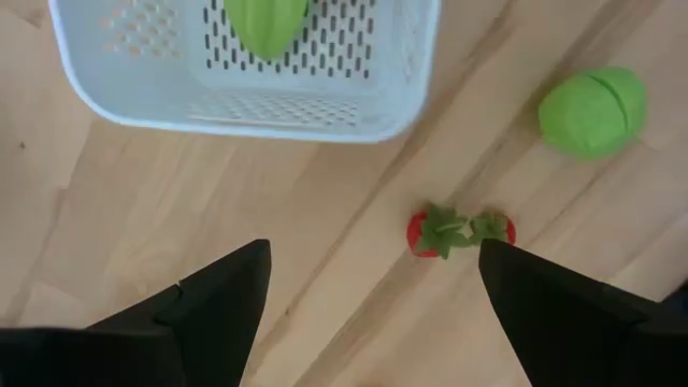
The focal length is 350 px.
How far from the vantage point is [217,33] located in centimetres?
21.2

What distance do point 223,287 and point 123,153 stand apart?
0.219m

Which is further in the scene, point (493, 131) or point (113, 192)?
point (113, 192)

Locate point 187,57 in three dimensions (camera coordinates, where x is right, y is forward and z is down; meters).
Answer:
(-0.098, 0.212, -0.086)

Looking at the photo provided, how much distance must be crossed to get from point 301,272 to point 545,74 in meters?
0.213

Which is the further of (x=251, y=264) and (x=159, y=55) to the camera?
(x=159, y=55)

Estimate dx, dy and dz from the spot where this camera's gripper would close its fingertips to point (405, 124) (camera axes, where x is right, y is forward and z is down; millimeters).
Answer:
(13, 29, -48)

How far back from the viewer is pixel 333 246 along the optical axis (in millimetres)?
260

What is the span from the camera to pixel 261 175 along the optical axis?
0.243 metres

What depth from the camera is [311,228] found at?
25.6 cm

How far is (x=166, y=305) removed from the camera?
0.212 feet

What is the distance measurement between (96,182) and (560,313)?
29.2 centimetres

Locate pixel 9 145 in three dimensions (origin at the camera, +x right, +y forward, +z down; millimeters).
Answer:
(-240, 245, -36)

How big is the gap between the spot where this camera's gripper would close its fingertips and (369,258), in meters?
0.155

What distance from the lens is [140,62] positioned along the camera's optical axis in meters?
0.171

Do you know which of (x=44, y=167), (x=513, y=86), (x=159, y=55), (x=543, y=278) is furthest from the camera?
(x=44, y=167)

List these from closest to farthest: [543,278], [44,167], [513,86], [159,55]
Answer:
[543,278], [159,55], [513,86], [44,167]

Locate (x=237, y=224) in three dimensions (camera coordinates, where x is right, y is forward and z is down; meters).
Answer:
(-0.081, 0.257, 0.020)

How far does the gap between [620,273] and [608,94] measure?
0.489 feet

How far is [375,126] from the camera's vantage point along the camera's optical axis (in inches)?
6.03

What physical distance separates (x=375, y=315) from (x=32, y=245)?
279 millimetres

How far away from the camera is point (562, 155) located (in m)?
0.227

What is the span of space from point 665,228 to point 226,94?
12.10 inches

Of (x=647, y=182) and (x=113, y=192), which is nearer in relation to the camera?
(x=647, y=182)

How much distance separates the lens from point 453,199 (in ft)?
0.792

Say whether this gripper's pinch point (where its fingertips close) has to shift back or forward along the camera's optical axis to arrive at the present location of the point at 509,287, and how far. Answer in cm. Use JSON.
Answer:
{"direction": "back", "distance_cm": 1.9}

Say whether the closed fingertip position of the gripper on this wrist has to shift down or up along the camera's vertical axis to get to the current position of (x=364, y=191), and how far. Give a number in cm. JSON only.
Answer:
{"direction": "up", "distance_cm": 2.3}
